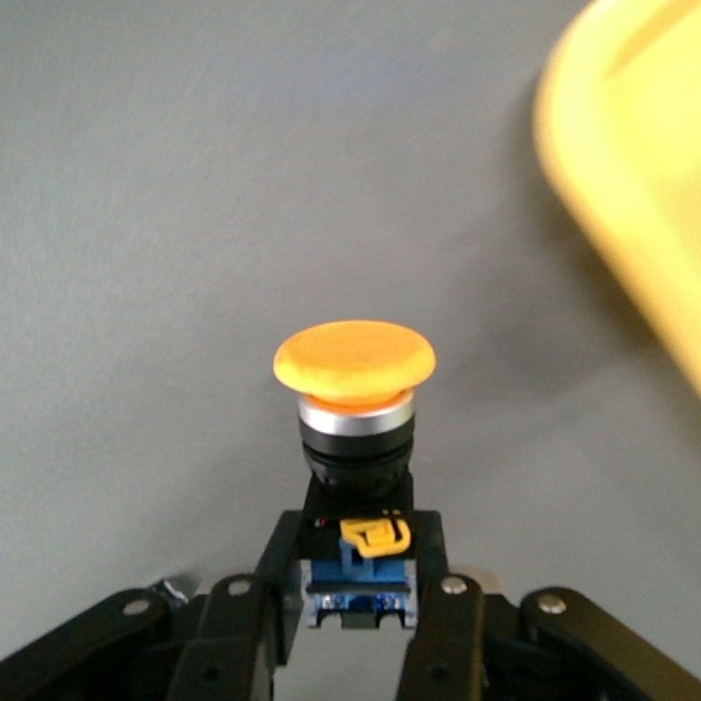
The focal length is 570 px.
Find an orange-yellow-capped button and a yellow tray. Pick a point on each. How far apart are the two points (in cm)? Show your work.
Orange-yellow-capped button: at (359, 364), depth: about 13.3 cm
Yellow tray: at (691, 117), depth: about 19.8 cm
Gap across the image: about 14.3 cm
Depth gap = 19.8 - 13.3 = 6.5 cm
Distance = sqrt(gap across the image^2 + depth gap^2) = sqrt(14.3^2 + 6.5^2) = 15.7 cm
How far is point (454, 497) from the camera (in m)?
0.268
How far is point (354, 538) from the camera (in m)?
0.138
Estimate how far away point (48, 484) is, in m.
0.272
